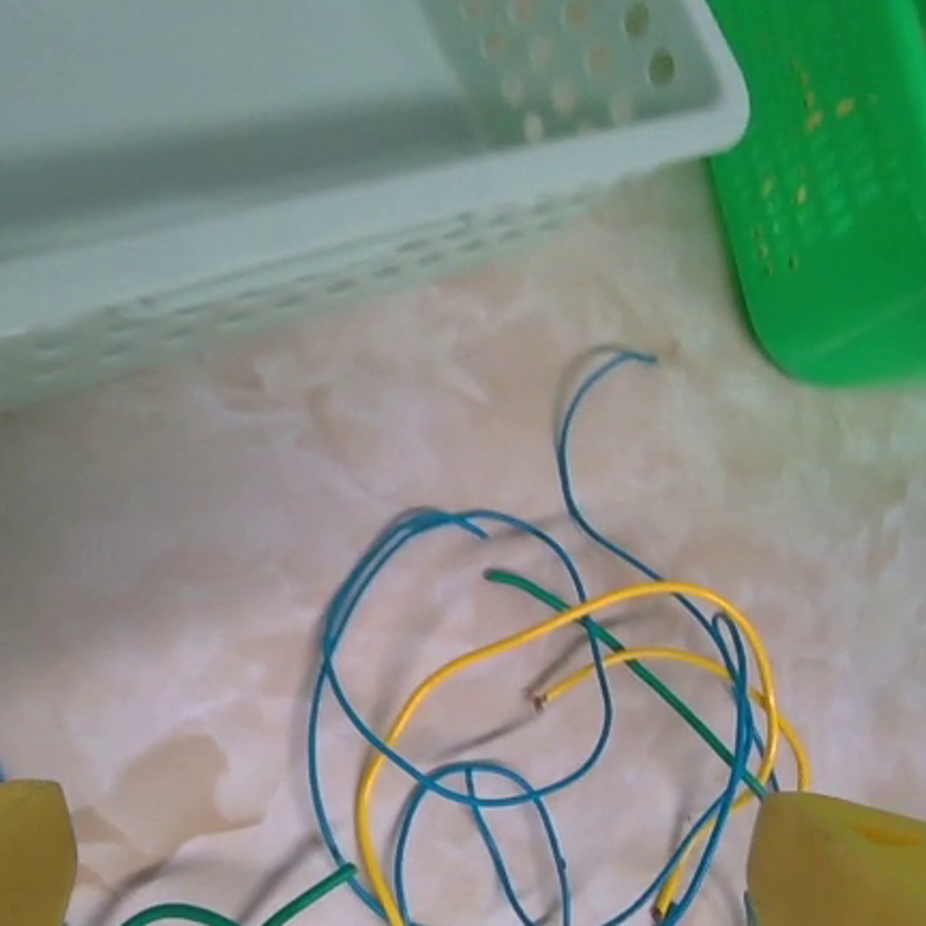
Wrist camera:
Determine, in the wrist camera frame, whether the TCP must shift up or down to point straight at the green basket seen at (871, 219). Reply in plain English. In the picture, up.
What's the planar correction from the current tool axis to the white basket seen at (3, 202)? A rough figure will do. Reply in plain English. It needs 10 centimetres to the left and 5 centimetres up.
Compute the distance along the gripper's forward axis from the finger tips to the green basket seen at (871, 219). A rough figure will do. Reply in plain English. 19 centimetres or so.
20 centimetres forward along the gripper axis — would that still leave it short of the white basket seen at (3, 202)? No.
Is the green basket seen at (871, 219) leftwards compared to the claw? No.
